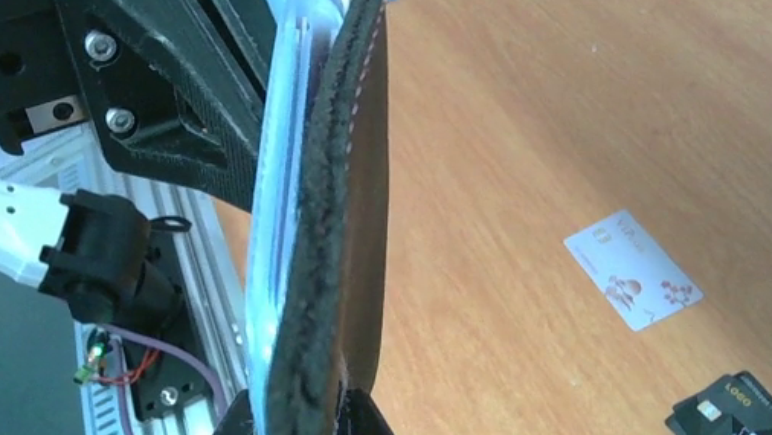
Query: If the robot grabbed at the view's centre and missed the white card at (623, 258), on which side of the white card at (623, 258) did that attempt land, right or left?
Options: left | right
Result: left
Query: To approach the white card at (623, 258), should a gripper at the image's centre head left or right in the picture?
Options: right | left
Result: right
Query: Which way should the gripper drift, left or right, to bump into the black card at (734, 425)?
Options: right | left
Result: right
